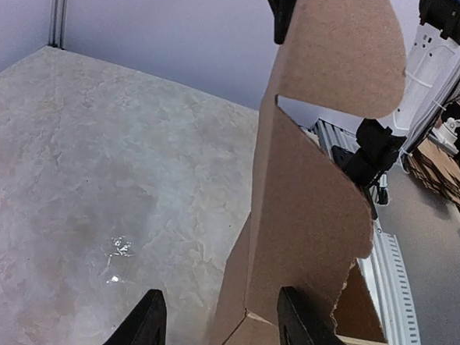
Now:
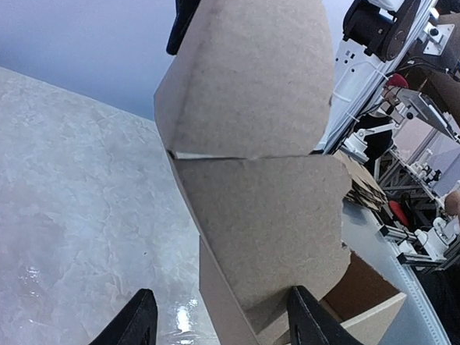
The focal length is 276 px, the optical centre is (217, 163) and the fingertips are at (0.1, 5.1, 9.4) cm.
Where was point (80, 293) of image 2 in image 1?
[165, 257]
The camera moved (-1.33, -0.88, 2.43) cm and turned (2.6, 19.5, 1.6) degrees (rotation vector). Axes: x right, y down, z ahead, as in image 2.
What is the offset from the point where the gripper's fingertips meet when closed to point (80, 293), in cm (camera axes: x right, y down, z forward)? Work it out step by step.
Match in image 1: (165, 257)
Lens distortion: too large to triangulate
Estimated depth ≈ 22.9 cm
Right of the camera ≈ -13.6 cm
Down from the camera ≈ 12.9 cm
Offset = (right, down, depth) - fingertips = (-13.6, 12.9, 22.9) - (0.1, 5.1, 9.4) = (-13.7, 7.8, 13.5) cm
Between the fingers? no
